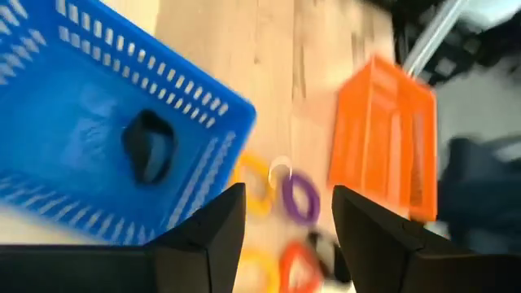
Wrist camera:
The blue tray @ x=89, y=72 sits 8.4 inches from the gripper's fingertips.
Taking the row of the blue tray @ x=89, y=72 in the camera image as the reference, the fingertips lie below it.
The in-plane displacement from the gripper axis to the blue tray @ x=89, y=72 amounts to 6.3 inches to the left and 1.6 inches up.
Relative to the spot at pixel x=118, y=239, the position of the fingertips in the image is higher.
